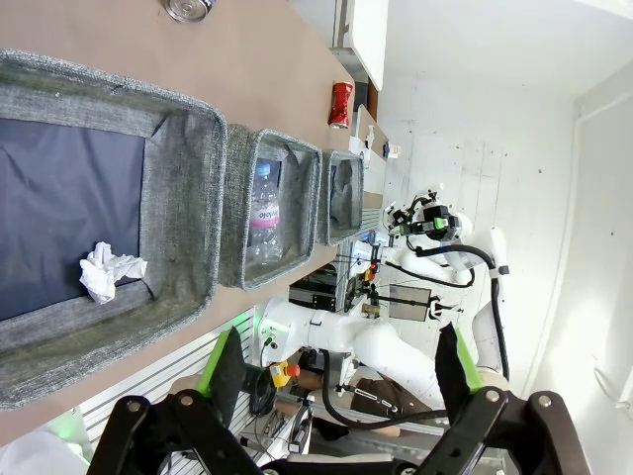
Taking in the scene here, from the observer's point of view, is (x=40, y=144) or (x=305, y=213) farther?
(x=305, y=213)

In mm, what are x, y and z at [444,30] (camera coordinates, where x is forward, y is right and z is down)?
(2378, 984, -1687)

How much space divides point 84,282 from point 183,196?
6.05 inches

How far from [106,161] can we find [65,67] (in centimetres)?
15.2

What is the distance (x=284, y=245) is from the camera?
0.720 metres

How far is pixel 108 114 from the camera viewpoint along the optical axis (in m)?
0.285

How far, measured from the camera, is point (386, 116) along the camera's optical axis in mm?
3442

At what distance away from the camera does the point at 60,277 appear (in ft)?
0.876

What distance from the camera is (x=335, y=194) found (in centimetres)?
102.9

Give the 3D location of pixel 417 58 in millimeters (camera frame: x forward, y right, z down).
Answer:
(3002, 921, -1741)

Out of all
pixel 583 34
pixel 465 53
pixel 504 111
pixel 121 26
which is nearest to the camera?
pixel 121 26

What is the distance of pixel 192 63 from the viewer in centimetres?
39.5

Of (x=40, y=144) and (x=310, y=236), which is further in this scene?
(x=310, y=236)

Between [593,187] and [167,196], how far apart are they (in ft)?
10.743

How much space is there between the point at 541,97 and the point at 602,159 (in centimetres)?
96.0

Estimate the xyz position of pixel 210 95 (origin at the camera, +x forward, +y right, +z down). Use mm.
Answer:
(445, -151, -201)

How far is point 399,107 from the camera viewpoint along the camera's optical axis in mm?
3386

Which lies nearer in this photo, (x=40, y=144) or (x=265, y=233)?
(x=40, y=144)

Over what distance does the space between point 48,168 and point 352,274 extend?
1.895 metres

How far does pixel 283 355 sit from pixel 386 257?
1.182 meters

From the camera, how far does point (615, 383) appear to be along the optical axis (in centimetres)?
162.8

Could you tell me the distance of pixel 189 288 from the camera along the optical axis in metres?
0.389

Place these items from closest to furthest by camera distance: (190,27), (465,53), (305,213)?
(190,27) < (305,213) < (465,53)
